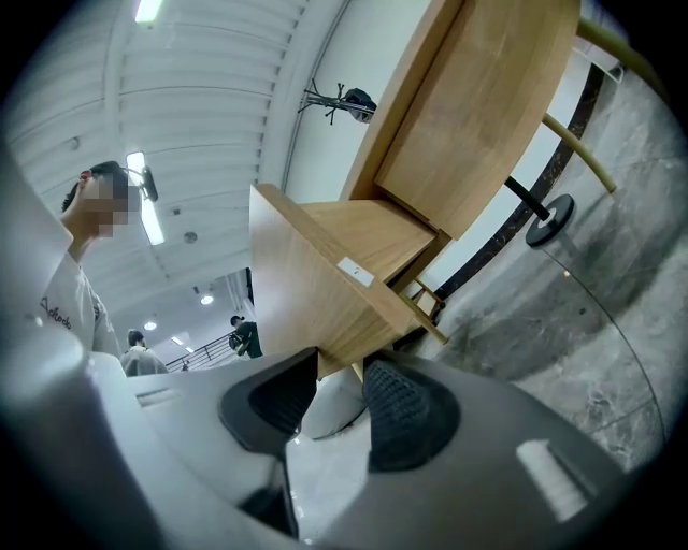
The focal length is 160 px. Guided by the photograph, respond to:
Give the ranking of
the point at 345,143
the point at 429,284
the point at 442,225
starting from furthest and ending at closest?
the point at 345,143
the point at 429,284
the point at 442,225

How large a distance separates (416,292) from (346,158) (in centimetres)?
145.5

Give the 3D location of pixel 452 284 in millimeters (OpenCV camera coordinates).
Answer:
(810, 123, 1023)

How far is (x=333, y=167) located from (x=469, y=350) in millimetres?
1904

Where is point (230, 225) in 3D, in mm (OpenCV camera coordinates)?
(-1882, -731, 2484)

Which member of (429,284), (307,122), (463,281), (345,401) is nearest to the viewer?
(345,401)

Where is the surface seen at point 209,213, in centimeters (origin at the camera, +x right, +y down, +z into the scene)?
(-199.7, -82.9, 204.8)

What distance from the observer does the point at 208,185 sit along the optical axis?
1767 mm

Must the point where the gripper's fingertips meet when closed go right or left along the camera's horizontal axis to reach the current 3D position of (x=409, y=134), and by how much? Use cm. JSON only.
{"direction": "right", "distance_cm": 7.8}

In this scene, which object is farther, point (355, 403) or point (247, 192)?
point (247, 192)

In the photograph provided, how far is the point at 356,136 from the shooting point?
133.0 centimetres

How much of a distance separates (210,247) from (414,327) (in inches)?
127.06

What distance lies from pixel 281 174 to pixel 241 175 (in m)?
0.612

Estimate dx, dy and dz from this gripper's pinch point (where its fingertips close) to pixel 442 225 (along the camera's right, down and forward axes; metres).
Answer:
(0.107, -0.093, 0.032)

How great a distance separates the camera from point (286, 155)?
2.051m

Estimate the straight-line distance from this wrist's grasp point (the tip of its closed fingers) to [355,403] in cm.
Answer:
69.8

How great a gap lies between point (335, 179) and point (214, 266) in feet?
8.833

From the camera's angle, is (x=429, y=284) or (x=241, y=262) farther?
(x=241, y=262)

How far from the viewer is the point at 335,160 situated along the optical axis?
1.587m

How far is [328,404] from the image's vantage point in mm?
550

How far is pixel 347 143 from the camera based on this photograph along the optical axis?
1.415m

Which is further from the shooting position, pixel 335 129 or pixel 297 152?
pixel 297 152

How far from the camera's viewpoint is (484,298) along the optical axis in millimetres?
560

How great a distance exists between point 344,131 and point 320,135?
14.26 inches

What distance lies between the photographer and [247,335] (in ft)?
8.191

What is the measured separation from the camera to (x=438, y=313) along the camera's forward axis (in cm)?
93.6

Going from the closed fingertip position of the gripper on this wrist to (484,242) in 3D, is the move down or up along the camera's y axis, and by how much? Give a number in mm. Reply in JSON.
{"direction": "up", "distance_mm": 210}
